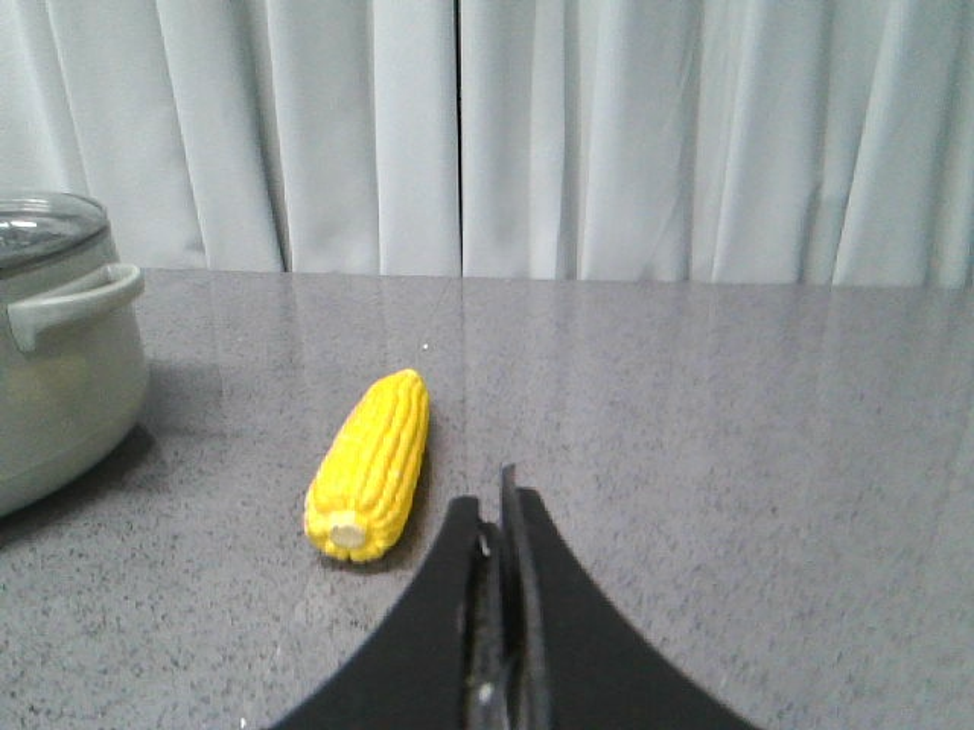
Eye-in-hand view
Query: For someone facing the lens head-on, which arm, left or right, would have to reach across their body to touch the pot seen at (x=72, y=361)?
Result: Left
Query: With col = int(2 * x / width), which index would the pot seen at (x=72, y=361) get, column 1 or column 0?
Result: Column 0
